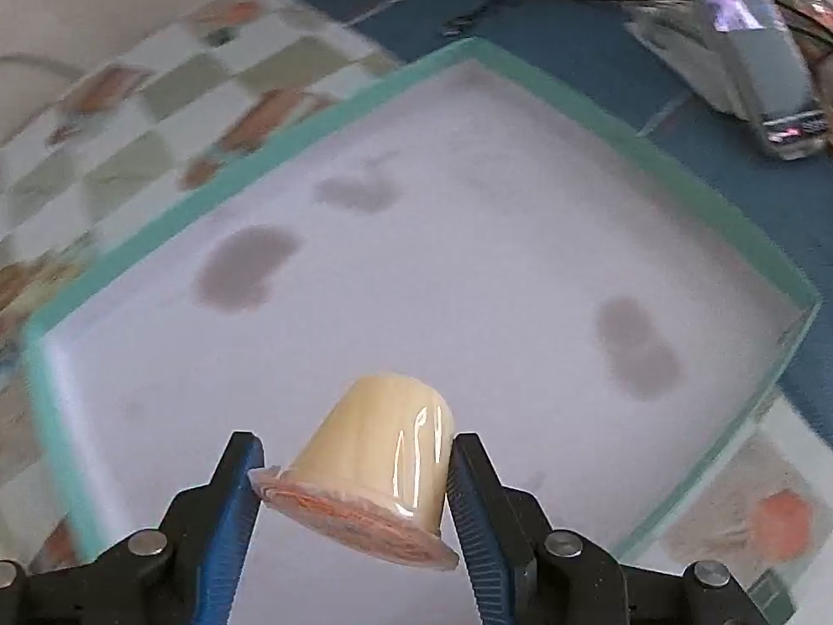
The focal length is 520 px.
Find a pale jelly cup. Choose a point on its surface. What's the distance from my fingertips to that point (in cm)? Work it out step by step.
Where the fingertips would meet: pixel (352, 451), depth ≈ 12.9 cm
Pale jelly cup: pixel (379, 454), depth ≈ 10.0 cm
Forward = object depth − fingertip depth = 10.0 − 12.9 = -2.9 cm
Right of the fingertips ≈ 0.5 cm
Down from the fingertips ≈ -0.8 cm
Total distance = √(forward² + right² + down²) = √((-2.9)² + 0.5² + (-0.8)²) = 3.0 cm
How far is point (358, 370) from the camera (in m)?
0.210
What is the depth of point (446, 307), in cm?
21.5
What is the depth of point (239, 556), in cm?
8.8
